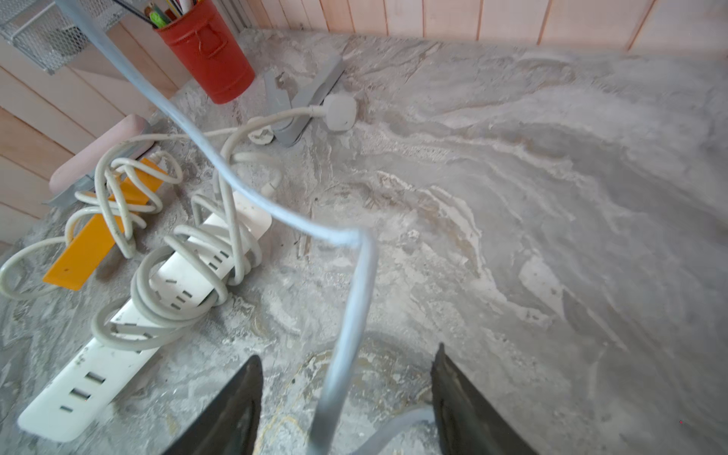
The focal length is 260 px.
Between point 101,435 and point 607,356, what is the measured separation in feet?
1.242

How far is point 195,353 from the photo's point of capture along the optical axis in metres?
0.226

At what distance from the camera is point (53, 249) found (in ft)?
1.310

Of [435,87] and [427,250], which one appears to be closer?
[427,250]

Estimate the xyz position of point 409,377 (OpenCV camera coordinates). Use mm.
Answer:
(39, 92, 165)

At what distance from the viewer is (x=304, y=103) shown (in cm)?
32.0

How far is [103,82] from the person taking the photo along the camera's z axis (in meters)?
0.503

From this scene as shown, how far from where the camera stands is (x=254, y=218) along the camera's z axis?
0.215 m

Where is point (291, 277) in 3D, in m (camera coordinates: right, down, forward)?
(-0.053, 0.045, 0.230)

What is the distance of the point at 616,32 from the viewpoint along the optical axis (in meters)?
0.246

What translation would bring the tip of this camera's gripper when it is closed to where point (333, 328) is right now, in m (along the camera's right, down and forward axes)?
(-0.013, 0.024, 0.101)

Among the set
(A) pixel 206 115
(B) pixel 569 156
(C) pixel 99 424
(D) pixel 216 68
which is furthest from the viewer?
(A) pixel 206 115

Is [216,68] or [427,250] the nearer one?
[427,250]

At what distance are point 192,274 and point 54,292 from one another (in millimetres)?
306

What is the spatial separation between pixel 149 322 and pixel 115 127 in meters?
0.413

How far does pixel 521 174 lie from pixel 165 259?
29.9 centimetres

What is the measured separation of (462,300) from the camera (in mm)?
175

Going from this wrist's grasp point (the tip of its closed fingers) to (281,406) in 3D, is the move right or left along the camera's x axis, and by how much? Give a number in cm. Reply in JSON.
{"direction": "left", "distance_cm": 4.9}

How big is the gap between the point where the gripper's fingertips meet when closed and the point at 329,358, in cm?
10.1

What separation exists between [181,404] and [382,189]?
241 millimetres

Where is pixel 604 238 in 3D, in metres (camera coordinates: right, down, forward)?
(0.166, 0.009, 0.165)

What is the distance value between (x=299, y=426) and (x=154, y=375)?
15.4 cm

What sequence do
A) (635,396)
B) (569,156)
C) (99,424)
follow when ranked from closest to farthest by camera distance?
(635,396) → (569,156) → (99,424)

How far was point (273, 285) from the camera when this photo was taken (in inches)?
9.17

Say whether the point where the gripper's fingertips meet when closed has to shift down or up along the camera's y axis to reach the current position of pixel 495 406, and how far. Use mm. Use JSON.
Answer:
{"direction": "down", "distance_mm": 46}

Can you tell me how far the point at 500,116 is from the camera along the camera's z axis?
0.775 feet

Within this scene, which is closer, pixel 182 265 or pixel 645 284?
pixel 645 284
